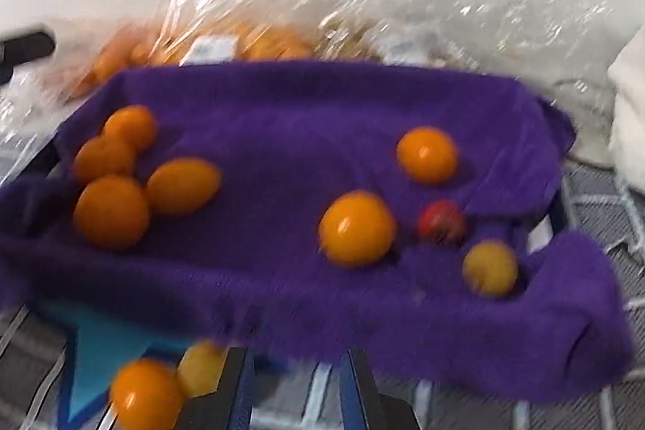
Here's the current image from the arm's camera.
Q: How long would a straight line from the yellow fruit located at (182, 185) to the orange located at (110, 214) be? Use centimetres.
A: 4.3 centimetres.
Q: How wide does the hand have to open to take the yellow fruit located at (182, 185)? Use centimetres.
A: 4.3 centimetres.
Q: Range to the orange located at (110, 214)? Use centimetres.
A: 21.6 centimetres.
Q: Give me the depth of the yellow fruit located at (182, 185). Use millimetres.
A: 235 millimetres.
